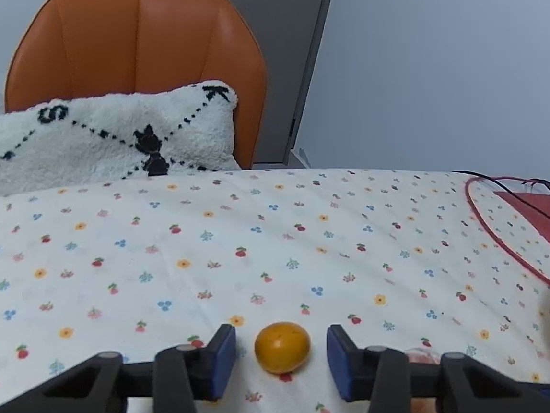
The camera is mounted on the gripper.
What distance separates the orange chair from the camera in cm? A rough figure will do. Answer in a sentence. The distance from the camera to the orange chair is 55 centimeters.
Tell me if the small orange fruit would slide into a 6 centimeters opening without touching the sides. yep
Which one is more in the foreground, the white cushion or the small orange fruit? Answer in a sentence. Measured from the camera, the closer of the white cushion and the small orange fruit is the small orange fruit.
